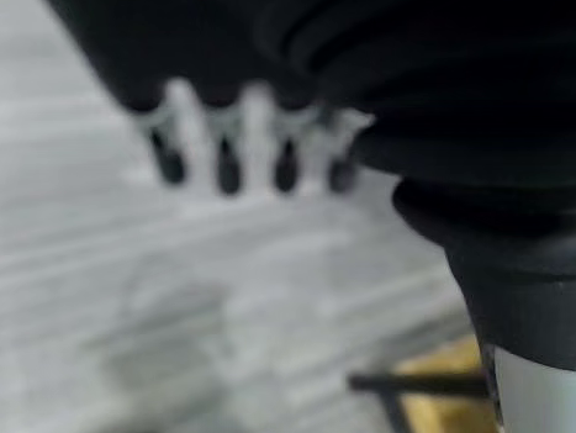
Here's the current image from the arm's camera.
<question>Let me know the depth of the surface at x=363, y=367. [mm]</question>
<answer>I'd say 630 millimetres.</answer>
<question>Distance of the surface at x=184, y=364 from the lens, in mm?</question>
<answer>It's roughly 545 millimetres from the lens.</answer>
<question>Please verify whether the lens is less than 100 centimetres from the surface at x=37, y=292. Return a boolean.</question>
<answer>true</answer>
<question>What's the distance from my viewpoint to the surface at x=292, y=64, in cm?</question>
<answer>Depth: 9.3 centimetres.</answer>
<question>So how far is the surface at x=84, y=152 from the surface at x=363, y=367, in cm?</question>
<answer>Looks like 58.2 centimetres.</answer>
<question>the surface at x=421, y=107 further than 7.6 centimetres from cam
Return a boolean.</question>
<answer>true</answer>
